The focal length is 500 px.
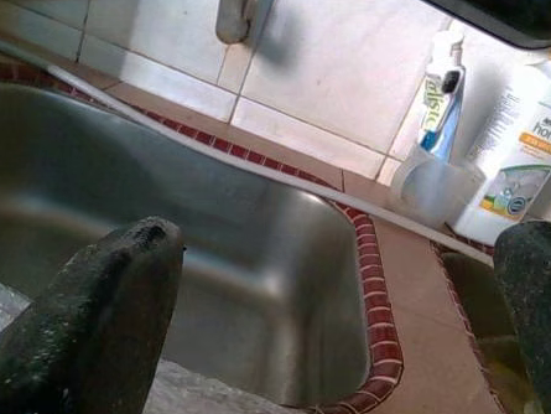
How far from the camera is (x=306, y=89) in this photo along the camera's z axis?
0.574 metres

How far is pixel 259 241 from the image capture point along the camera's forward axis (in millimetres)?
550

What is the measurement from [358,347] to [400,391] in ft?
0.181

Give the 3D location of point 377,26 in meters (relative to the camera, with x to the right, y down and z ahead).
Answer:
(0.111, -0.198, 0.541)

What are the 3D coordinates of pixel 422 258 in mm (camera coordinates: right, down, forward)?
(136, 48, 457)

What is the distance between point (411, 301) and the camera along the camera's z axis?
379 mm

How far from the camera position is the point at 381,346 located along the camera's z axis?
1.045 ft

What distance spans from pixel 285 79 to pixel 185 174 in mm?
160

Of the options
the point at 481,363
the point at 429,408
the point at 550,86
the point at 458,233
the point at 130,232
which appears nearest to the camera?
the point at 130,232

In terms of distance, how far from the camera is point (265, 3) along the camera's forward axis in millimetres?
540

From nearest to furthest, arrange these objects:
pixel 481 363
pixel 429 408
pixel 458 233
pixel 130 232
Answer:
pixel 130 232 → pixel 429 408 → pixel 481 363 → pixel 458 233

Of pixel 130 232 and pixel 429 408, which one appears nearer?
pixel 130 232

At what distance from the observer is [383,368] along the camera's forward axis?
0.978 ft

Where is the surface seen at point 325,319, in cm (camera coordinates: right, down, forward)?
(4.3, 9.8, 43.5)

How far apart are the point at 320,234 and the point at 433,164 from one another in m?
0.133

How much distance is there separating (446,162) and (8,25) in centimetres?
50.4

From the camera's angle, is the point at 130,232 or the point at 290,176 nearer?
the point at 130,232

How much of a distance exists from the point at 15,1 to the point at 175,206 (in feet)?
0.950

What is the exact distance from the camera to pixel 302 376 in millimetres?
431

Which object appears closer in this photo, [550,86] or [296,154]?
[550,86]

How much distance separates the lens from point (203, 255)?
1.846 ft

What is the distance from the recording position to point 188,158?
0.521 m
